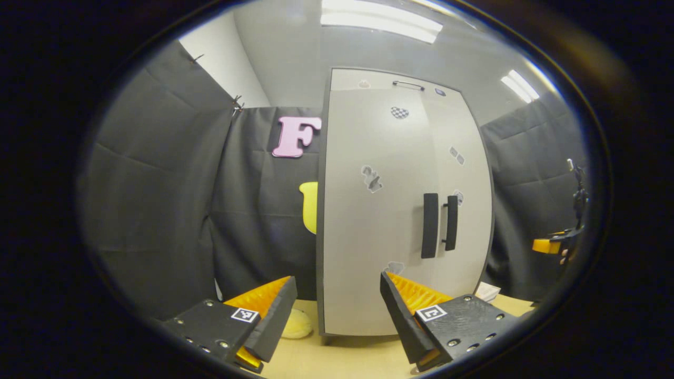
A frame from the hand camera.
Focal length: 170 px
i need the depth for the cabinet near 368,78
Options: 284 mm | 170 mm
284 mm
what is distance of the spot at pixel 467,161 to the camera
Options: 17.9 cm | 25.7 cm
25.7 cm
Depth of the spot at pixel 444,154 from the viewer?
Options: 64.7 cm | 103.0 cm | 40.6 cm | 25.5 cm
25.5 cm
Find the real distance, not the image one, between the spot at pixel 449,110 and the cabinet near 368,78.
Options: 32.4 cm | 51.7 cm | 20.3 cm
20.3 cm
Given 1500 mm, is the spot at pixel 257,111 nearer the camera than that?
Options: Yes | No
Yes
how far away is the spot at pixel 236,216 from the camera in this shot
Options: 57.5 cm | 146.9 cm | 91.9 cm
57.5 cm
